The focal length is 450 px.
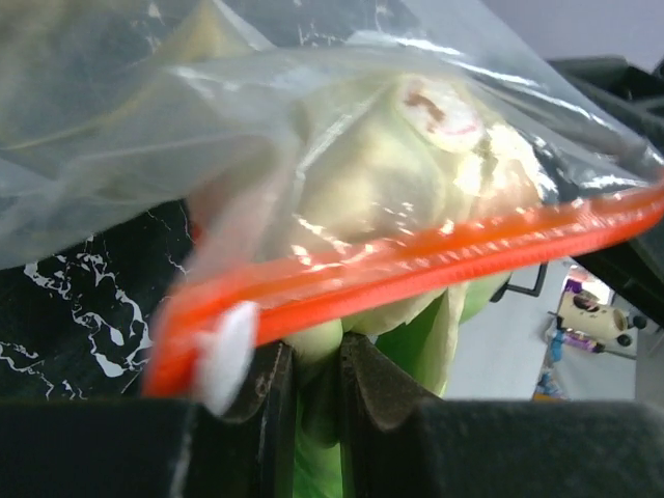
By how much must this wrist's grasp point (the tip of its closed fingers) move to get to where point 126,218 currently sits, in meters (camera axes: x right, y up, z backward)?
(-0.112, 0.038, -0.103)

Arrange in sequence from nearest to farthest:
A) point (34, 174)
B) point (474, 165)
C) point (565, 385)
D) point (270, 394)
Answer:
point (270, 394) < point (474, 165) < point (34, 174) < point (565, 385)

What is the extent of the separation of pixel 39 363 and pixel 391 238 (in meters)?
0.228

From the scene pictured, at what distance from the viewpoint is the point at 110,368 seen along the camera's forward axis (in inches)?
10.65

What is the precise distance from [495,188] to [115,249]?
0.744 ft

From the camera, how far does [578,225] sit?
0.099 m

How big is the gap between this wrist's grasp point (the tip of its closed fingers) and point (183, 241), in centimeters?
17.9

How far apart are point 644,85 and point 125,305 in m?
0.274

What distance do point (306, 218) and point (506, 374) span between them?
2620 millimetres

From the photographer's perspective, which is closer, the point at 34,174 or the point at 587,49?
the point at 34,174

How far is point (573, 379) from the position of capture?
7.990 ft

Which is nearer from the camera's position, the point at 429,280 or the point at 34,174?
the point at 429,280

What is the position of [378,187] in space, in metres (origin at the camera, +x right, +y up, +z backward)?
(0.009, 0.012, -0.090)

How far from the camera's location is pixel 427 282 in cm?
8.7

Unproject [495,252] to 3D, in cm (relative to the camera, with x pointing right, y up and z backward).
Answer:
(3.3, -0.1, -9.1)

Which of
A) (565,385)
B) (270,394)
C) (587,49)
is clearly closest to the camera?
(270,394)

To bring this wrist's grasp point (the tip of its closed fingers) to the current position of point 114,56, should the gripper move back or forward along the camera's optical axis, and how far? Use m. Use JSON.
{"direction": "forward", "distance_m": 0.075}

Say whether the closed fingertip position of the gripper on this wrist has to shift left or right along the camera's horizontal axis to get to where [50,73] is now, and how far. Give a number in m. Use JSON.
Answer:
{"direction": "left", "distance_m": 0.122}

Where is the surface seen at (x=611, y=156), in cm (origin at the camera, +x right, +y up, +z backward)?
(6.5, 2.1, -10.4)

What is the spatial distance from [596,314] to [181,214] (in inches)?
105.39

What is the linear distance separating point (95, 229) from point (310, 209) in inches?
7.70

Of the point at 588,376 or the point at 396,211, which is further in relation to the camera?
the point at 588,376

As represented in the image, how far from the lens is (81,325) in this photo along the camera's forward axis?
248mm

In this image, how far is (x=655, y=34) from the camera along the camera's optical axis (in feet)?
1.611

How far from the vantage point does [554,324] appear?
2.516m

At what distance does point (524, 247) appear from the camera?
9.3 cm

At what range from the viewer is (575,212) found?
100 millimetres
